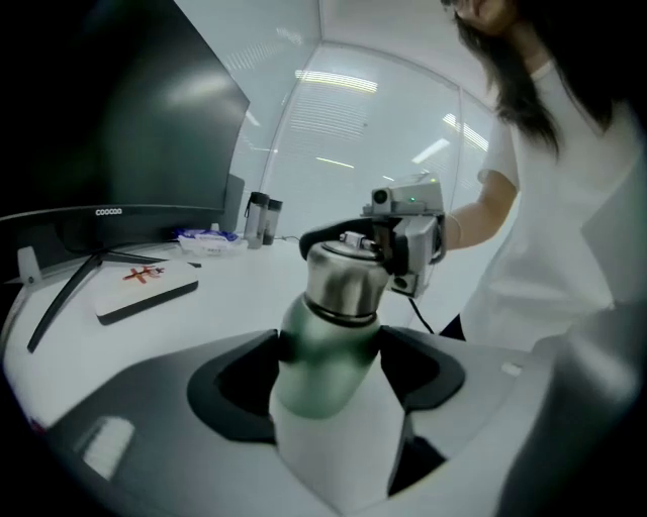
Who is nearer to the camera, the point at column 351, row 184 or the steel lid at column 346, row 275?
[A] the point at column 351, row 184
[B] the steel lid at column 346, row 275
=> B
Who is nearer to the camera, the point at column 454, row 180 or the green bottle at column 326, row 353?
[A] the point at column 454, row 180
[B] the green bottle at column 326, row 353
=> B
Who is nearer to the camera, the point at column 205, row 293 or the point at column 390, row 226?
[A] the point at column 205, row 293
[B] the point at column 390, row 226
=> B
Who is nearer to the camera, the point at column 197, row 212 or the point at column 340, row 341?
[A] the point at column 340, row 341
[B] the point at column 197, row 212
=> A
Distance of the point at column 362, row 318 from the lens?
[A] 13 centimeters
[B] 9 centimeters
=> B
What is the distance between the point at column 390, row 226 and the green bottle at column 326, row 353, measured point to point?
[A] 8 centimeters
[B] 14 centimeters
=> B
